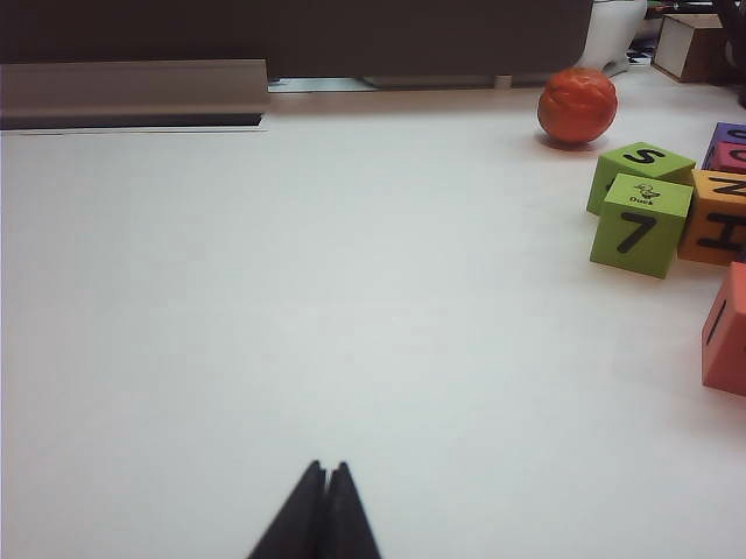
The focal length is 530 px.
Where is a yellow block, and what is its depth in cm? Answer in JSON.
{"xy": [713, 238], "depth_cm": 37.4}
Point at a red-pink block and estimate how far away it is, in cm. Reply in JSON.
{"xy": [724, 332], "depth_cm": 27.2}
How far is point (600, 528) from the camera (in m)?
0.223
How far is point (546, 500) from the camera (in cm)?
23.3
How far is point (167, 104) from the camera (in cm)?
70.6
